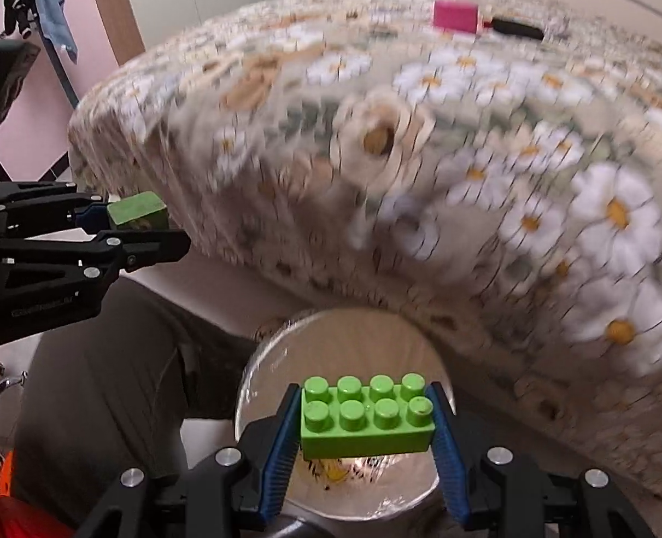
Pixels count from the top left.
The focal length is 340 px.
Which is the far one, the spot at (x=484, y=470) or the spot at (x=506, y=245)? spot at (x=506, y=245)
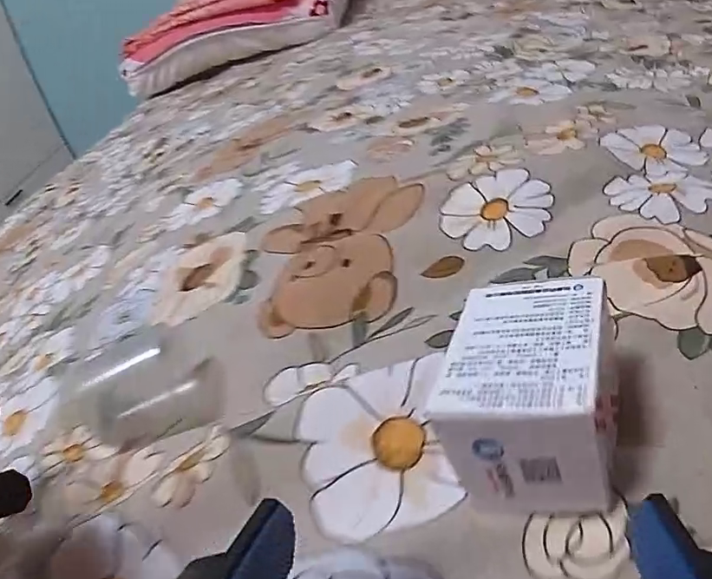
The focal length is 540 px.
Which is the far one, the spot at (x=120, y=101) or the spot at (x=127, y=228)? spot at (x=120, y=101)
